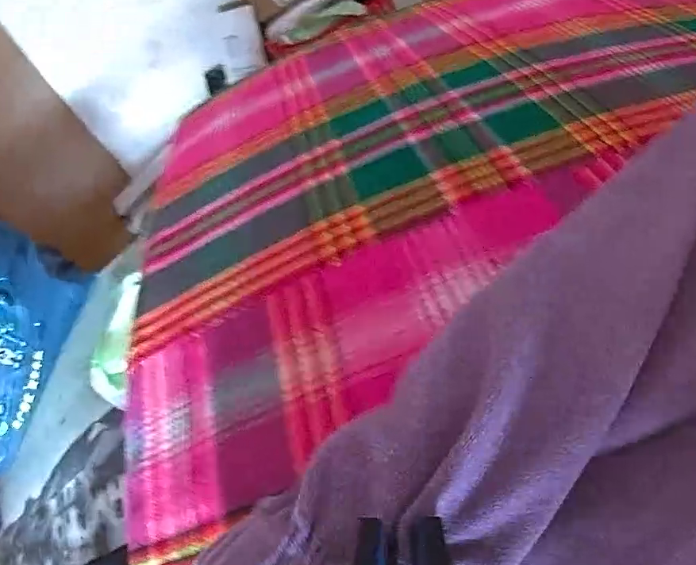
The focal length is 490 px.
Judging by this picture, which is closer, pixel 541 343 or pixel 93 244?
pixel 541 343

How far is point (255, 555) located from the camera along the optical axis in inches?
5.45

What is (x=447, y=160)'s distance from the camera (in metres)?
0.286

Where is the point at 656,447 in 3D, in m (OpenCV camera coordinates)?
(0.104, 0.051, 0.133)

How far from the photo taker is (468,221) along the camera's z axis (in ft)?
0.811

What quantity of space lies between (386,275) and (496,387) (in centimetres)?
11.1

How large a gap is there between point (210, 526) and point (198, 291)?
0.150 m

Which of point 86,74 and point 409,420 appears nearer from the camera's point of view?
point 409,420

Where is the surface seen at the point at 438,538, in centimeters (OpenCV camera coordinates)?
(2.2, 6.5, 11.1)

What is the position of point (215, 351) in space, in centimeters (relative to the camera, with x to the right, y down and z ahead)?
(-7.3, 3.5, 26.1)

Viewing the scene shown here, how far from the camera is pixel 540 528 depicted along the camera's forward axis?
12.5cm

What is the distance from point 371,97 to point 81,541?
0.501m

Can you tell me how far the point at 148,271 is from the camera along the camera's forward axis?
1.124 feet

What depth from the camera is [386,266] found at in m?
0.248

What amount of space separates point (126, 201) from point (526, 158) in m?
1.350

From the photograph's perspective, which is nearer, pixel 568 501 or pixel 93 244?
pixel 568 501

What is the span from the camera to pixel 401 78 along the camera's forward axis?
0.383m

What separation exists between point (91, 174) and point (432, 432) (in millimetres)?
1542

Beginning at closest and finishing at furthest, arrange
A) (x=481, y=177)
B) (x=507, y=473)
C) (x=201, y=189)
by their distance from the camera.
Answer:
(x=507, y=473)
(x=481, y=177)
(x=201, y=189)

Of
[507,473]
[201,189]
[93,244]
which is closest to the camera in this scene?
[507,473]

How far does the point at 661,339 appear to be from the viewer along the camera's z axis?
14.5 cm

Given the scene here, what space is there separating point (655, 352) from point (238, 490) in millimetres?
181

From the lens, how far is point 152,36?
127.5 centimetres
